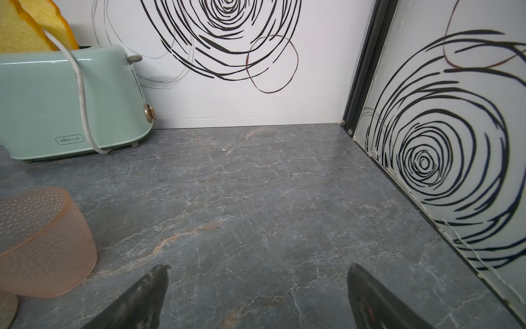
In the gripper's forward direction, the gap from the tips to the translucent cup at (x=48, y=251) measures 3.9 cm.
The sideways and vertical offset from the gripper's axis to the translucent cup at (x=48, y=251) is 17.0 cm left and 3.8 cm down.
